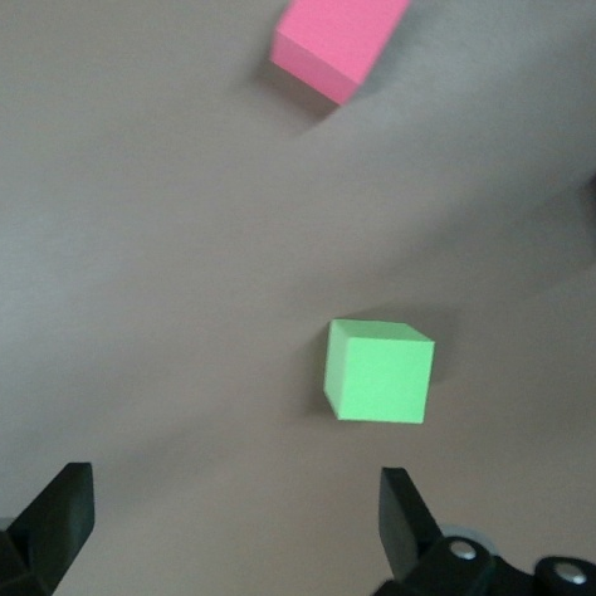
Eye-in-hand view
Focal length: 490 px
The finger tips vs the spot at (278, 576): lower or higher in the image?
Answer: higher
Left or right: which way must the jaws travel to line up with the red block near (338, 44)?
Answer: right
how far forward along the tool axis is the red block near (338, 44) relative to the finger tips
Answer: 147 millimetres
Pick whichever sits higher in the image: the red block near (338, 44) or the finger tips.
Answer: the red block near (338, 44)
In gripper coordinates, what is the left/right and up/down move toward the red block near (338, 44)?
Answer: 53 millimetres to the right and 209 millimetres up
